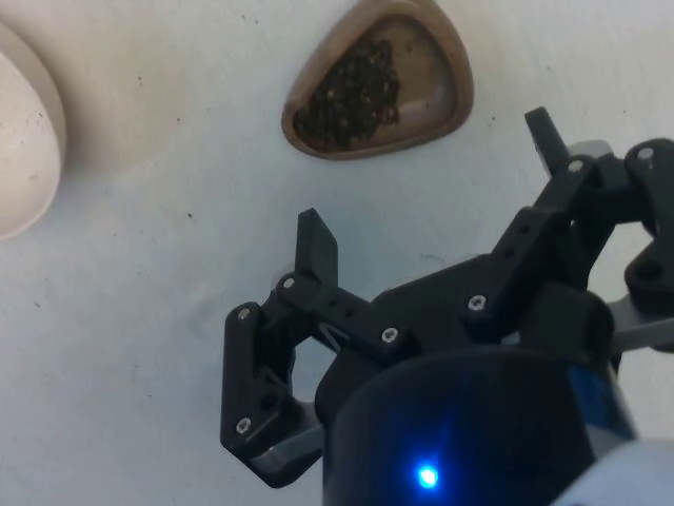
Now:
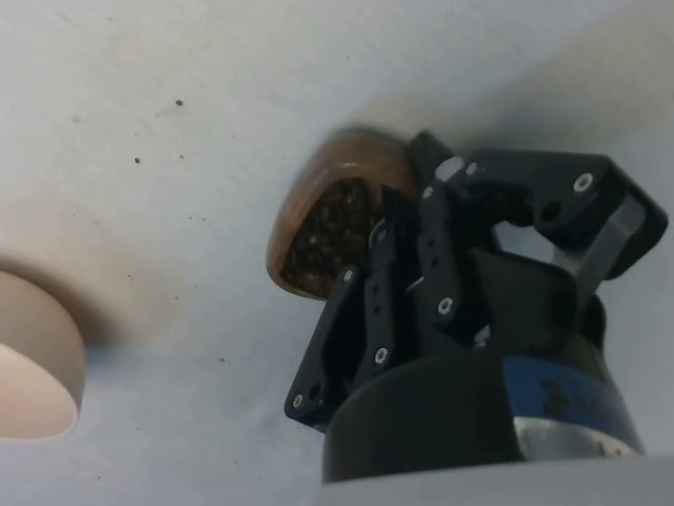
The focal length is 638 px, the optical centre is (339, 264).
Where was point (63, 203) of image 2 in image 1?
out of view
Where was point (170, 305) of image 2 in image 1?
[167, 127]
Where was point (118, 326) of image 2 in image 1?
[92, 146]
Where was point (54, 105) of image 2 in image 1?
out of view
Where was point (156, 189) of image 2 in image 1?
out of view
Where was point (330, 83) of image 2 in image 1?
out of view
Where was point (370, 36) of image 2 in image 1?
out of view
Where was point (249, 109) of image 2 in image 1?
out of view
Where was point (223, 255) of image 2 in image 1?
[256, 73]
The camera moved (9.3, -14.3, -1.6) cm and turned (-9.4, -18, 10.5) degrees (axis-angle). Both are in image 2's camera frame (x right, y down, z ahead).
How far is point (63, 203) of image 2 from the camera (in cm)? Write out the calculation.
In image 1: out of view, so can't triangulate
Depth by eye ≈ 30.4 cm
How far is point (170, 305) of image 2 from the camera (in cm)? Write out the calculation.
In image 1: (167, 127)
Lens distortion: small
Corrected for the turn = (167, 127) rotated by (9.4, 18, -10.5) degrees = (336, 37)
Parallax in y = 37 - 305 = -268 px
Pixels from centre = 37 - 264 = -227 px
Depth = (focal length · move down - pixels from centre · move ahead) / parallax = (638 · (-14.3) - (-227) · (-1.6)) / (-268) = (-9123.4 - 363.2) / (-268) = -9486.6 / (-268) = 35.4 cm
